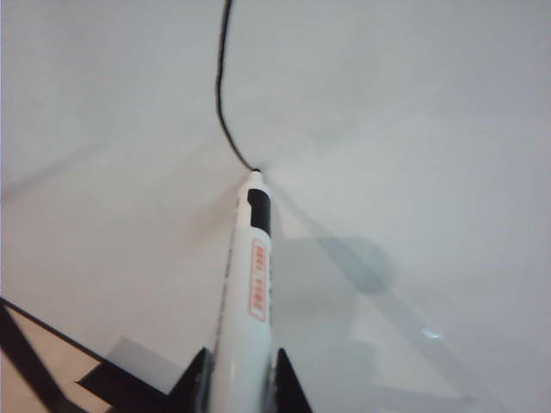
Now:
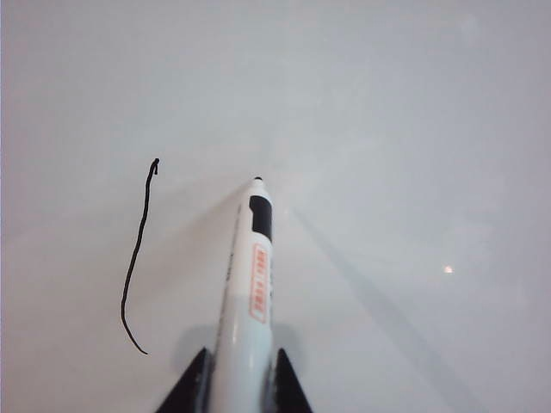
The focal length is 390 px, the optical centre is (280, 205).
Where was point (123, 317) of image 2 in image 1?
[217, 113]
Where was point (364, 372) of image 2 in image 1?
out of view
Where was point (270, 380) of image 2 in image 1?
on the gripper
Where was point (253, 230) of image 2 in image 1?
moved
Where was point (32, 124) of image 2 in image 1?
out of view
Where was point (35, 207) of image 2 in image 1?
out of view
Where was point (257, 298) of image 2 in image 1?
moved
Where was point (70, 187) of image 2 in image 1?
out of view
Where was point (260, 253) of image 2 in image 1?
moved
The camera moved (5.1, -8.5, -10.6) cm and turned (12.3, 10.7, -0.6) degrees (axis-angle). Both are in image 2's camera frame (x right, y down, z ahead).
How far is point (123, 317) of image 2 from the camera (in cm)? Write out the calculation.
Same point in image 1: (217, 113)
Lens distortion: small
Corrected for the turn = (217, 113) rotated by (-12.3, -10.7, 0.6) degrees = (142, 195)
Parallax in y = 195 - 317 = -122 px
Pixels from centre = 195 - 205 = -10 px
Depth = (focal length × move down - pixels from centre × move ahead) / parallax = (390 × (-8.5) - (-10) × (-10.6)) / (-122) = (-3315 - 106) / (-122) = -3421 / (-122) = 28.0 cm
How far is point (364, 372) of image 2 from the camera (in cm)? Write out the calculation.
Same point in image 1: out of view, so can't triangulate
Depth by eye ≈ 22.9 cm
